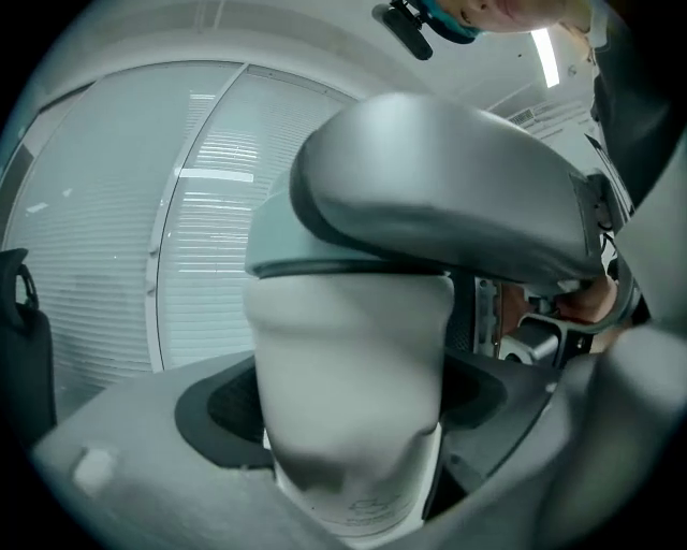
the point at (199, 207) camera depth: 885 millimeters
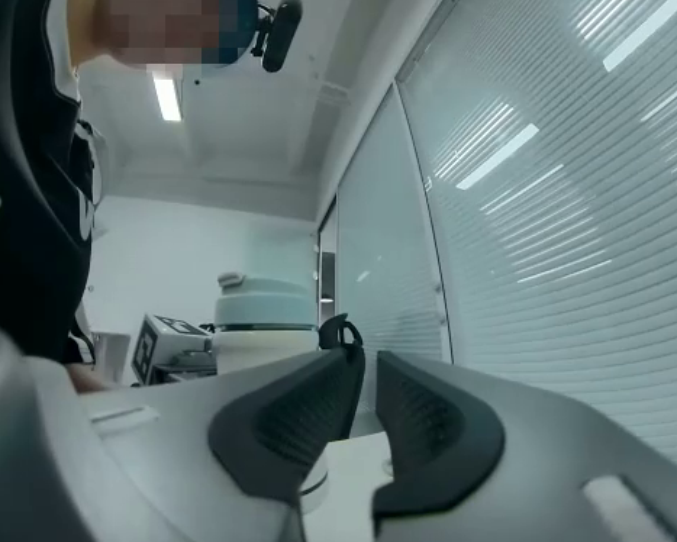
the point at (437, 252) camera depth: 650 millimeters
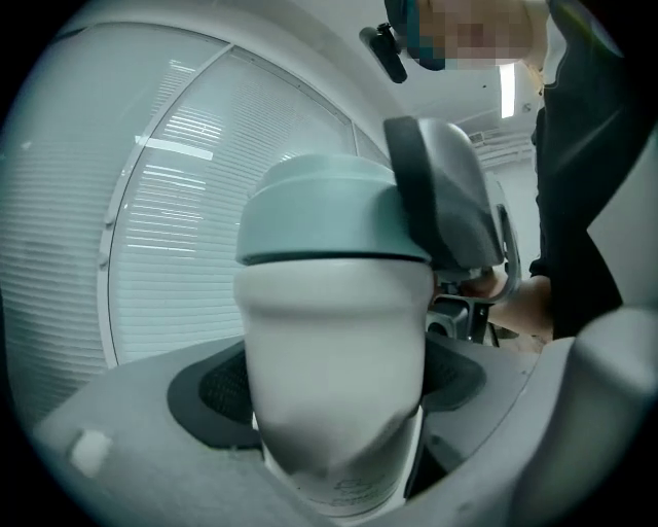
the point at (321, 130) camera depth: 796 millimeters
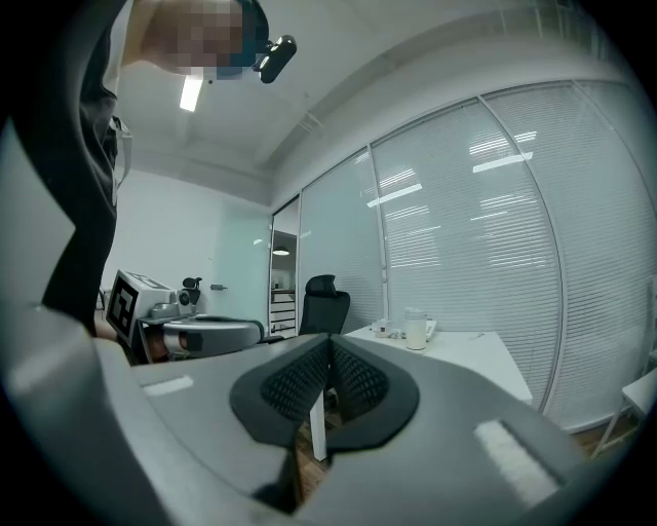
the point at (350, 139) camera depth: 1498 millimeters
